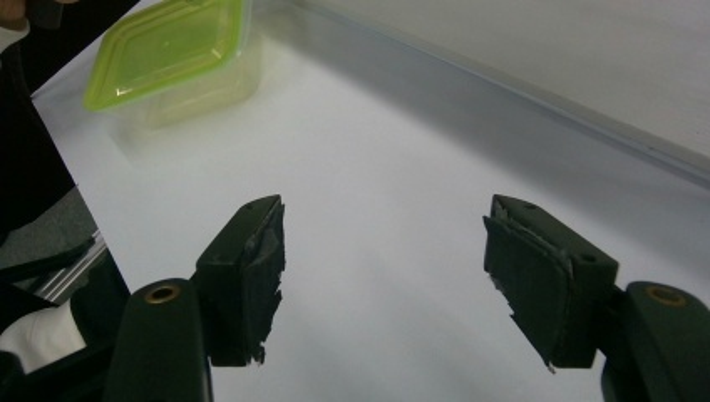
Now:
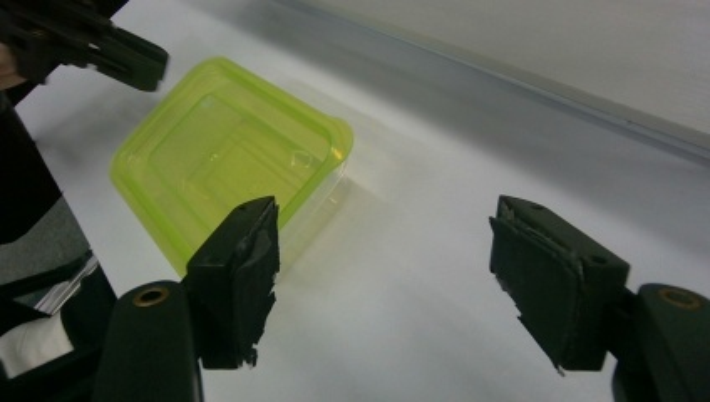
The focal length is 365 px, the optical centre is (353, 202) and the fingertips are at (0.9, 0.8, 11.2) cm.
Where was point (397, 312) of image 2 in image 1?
[391, 313]
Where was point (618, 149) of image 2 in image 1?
[625, 168]
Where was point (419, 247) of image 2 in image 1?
[414, 249]
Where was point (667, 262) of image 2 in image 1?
[665, 273]
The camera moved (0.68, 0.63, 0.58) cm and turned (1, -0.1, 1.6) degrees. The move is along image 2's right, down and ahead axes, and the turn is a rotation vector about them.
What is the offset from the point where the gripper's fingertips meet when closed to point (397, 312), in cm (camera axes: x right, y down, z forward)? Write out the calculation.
Match in image 1: (391, 313)
Lens distortion: small
Corrected for the turn = (391, 313) rotated by (-1, 0.1, -1.6) degrees = (395, 319)
Disparity in y = 319 - 312 = 7 px, too small to triangulate
Depth ~ 19.0 cm
Right of the camera = (x - centre x) * depth / focal length = (397 - 353) * 19.0 / 365 = 2.3 cm
Down from the camera = (y - centre y) * depth / focal length = (312 - 202) * 19.0 / 365 = 5.7 cm
From the fingertips = (right, down, depth) - fingertips = (2.3, 5.7, 19.0) - (0.9, 0.8, 11.2) = (1.4, 4.9, 7.8) cm
Between the fingers? no
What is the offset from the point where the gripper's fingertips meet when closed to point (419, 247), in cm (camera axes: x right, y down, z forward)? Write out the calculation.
Match in image 1: (414, 249)
Lens distortion: small
Corrected for the turn = (414, 249) rotated by (-1, 0.1, -1.6) degrees = (416, 254)
Disparity in y = 254 - 247 = 7 px, too small to triangulate
Depth ~ 20.0 cm
Right of the camera = (x - centre x) * depth / focal length = (419 - 353) * 20.0 / 365 = 3.6 cm
Down from the camera = (y - centre y) * depth / focal length = (247 - 202) * 20.0 / 365 = 2.5 cm
From the fingertips = (right, down, depth) - fingertips = (3.6, 2.5, 20.0) - (0.9, 0.8, 11.2) = (2.7, 1.7, 8.8) cm
Between the fingers? no
